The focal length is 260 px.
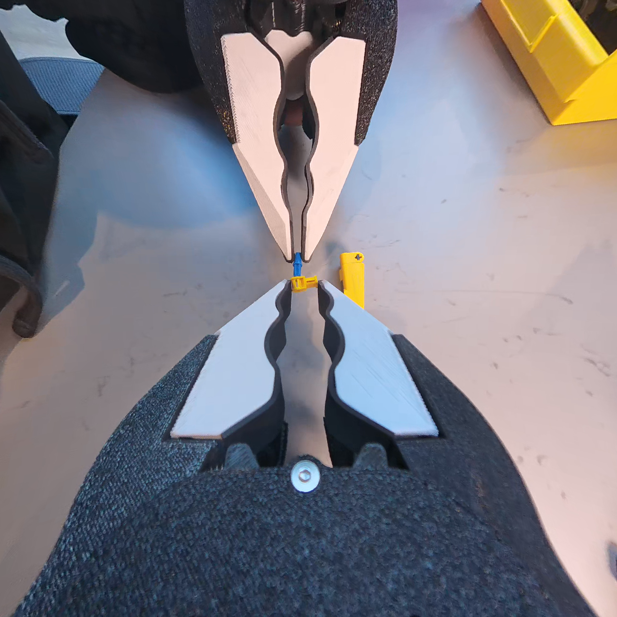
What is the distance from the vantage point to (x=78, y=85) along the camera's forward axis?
1.043 feet

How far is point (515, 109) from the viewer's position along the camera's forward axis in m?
0.238

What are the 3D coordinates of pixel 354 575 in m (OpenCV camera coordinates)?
(0.007, 0.041, 0.040)

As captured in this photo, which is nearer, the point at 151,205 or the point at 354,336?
the point at 354,336

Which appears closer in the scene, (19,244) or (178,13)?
(19,244)

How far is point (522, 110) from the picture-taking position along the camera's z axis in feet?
0.781

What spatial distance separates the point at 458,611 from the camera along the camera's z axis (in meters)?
0.037

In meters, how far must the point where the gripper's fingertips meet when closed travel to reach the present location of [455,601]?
0.130

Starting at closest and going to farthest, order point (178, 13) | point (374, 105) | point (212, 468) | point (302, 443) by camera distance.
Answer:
point (212, 468)
point (374, 105)
point (302, 443)
point (178, 13)

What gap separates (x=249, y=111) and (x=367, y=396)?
135mm

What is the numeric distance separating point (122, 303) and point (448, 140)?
290 mm

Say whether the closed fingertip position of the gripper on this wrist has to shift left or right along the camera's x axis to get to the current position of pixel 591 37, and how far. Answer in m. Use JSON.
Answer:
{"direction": "right", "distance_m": 0.206}

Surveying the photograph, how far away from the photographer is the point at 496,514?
0.049 metres

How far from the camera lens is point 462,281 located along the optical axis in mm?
186

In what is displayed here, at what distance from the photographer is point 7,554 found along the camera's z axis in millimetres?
133

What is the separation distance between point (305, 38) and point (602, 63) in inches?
8.34

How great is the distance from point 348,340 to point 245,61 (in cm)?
13.1

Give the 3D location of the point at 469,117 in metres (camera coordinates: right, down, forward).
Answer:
(0.146, -0.173, 0.234)

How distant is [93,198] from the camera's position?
0.655ft

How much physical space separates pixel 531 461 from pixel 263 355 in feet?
0.579

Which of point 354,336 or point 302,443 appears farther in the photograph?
point 302,443

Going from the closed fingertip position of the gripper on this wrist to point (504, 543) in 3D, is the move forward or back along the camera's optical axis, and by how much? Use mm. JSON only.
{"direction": "back", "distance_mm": 110}

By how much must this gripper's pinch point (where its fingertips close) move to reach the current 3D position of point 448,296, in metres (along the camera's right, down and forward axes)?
(0.098, 0.006, 0.030)

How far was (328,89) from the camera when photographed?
12.1 cm

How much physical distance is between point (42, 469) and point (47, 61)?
474 millimetres

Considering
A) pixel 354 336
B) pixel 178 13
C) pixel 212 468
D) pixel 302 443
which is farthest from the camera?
pixel 178 13

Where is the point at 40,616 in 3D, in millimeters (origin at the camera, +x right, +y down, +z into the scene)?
(-40, 46, 39)
